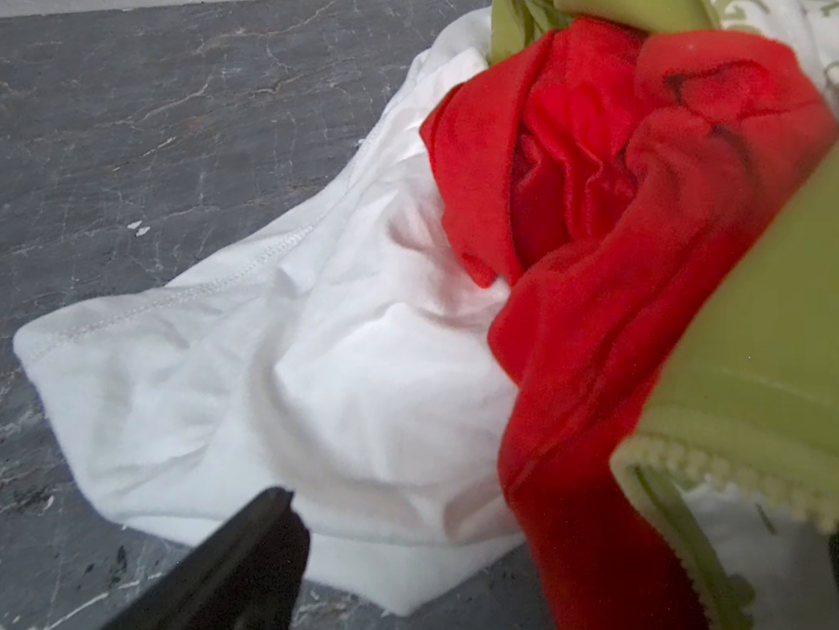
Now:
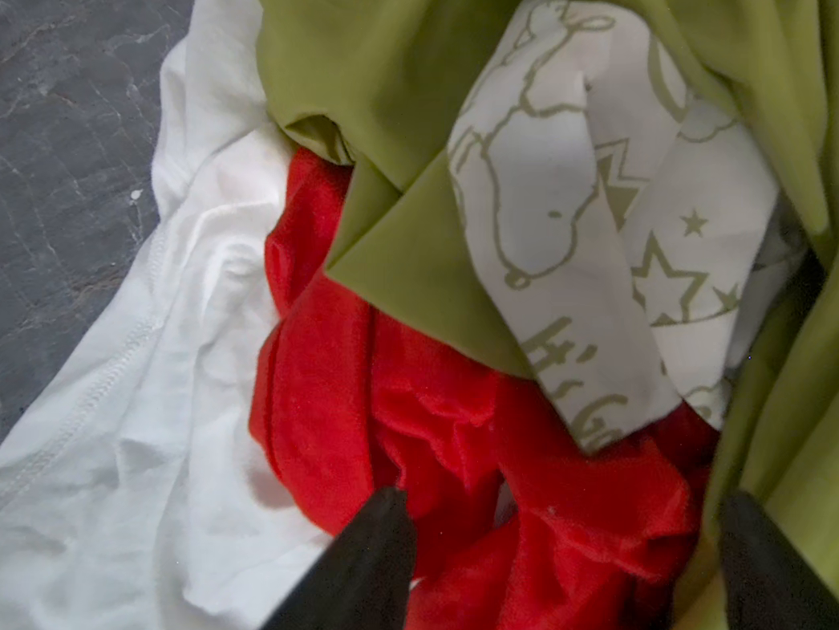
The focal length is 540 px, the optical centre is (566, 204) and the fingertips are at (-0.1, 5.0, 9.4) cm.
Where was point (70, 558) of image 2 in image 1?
[188, 354]
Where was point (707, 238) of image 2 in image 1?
out of view
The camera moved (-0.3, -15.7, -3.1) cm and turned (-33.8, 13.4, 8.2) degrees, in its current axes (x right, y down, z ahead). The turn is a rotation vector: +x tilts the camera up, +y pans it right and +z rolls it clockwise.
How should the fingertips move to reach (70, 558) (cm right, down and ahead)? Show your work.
Same point in image 1: (188, 354)
Lens distortion: small
Without the rotation = (188, 354) rotated by (33.8, -13.4, -8.2) degrees = (-23, 98)
Disparity in y = 98 - 558 = -460 px
Pixels from centre = 98 - 204 = -106 px
Depth = (focal length · move down - pixels from centre · move ahead) / disparity = (540 · (-15.7) - (-106) · (-3.1)) / (-460) = (-8478 - 328.6) / (-460) = -8806.6 / (-460) = 19.1 cm
Right of the camera ≈ -17.5 cm
Down from the camera ≈ 11.7 cm
From the fingertips = (right, down, depth) - fingertips = (-17.5, 11.7, 19.1) - (-0.1, 5.0, 9.4) = (-17.4, 6.7, 9.7) cm
If I closed now, would that point be between the fingertips? no
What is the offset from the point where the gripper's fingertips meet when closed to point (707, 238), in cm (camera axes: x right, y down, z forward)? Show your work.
Same point in image 1: out of view, so can't triangulate
Estimated depth ≈ 13.8 cm
Right of the camera = (x - centre x) · depth / focal length = (707 - 566) · 13.8 / 540 = 3.6 cm
Down from the camera = (y - centre y) · depth / focal length = (238 - 204) · 13.8 / 540 = 0.9 cm
From the fingertips = (right, down, depth) - fingertips = (3.6, 0.9, 13.8) - (-0.1, 5.0, 9.4) = (3.7, -4.1, 4.4) cm
If I closed now, would that point be between the fingertips? no
